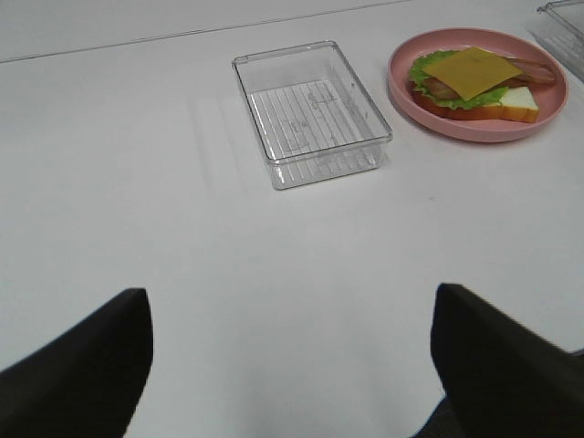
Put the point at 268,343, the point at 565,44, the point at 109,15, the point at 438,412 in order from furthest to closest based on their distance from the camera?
the point at 109,15 > the point at 565,44 > the point at 268,343 > the point at 438,412

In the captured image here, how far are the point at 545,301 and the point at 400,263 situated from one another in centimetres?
12.2

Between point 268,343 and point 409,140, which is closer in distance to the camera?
point 268,343

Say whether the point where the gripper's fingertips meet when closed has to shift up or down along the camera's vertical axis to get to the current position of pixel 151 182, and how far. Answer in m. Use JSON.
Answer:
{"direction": "up", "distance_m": 0.049}

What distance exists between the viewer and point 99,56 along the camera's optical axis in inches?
25.27

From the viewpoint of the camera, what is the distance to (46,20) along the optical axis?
70.9 centimetres

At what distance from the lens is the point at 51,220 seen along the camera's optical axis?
452 millimetres

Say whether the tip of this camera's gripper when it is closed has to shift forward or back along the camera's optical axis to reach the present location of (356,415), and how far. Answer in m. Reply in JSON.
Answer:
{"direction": "forward", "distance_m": 0.209}

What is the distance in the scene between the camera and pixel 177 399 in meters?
0.340

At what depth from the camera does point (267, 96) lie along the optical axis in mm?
577

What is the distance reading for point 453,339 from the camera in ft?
0.355

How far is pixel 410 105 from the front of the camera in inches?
20.58

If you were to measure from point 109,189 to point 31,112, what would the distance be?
183mm

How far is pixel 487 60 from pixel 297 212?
1.018 ft

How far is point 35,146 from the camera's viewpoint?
52.2 centimetres

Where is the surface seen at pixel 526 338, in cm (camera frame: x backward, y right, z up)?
(-8.9, 4.6, -2.7)

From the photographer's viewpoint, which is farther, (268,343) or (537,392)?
(268,343)

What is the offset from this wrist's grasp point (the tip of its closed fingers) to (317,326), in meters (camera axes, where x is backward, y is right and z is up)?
(-0.254, 0.022, -0.074)

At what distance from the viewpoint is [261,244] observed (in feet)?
1.410

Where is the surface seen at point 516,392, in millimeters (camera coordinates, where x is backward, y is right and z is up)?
(-82, 41, -35)

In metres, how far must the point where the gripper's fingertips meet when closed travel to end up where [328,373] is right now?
0.253

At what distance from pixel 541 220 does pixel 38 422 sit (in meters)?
0.469

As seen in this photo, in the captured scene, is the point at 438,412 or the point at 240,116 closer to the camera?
the point at 438,412

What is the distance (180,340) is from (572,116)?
507 mm

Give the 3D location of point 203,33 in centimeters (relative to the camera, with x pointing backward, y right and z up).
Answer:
(-67.7, -12.9, 24.8)

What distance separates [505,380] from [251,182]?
0.408 meters

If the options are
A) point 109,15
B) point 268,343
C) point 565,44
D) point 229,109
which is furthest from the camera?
point 109,15
